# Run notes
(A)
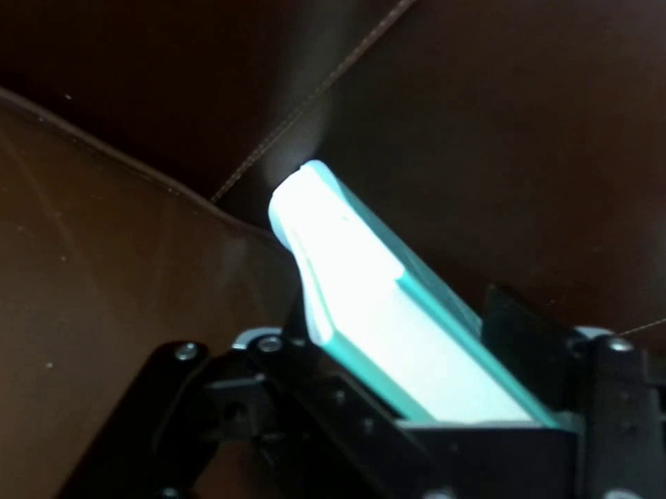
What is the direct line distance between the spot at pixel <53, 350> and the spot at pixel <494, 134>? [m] 0.191
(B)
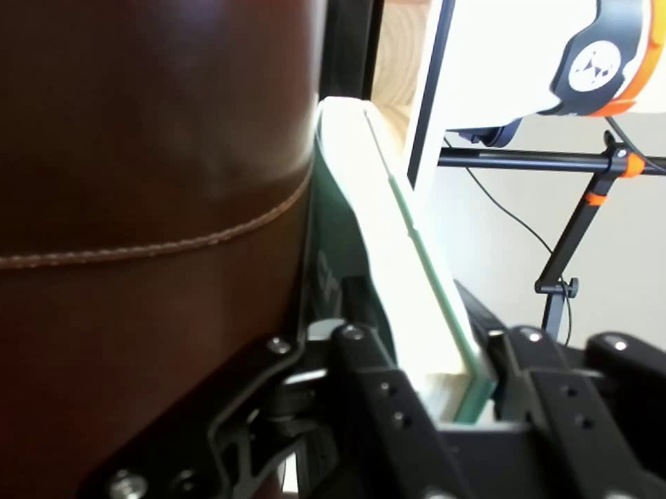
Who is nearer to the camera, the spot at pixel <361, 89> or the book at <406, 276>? book at <406, 276>
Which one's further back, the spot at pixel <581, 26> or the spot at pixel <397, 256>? spot at pixel <581, 26>
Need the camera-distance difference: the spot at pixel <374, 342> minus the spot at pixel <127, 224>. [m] -0.021
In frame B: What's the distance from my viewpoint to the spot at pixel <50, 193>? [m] 0.130
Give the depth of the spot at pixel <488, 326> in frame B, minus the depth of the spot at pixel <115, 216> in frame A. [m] -0.042
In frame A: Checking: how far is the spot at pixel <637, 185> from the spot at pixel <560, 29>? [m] 0.102
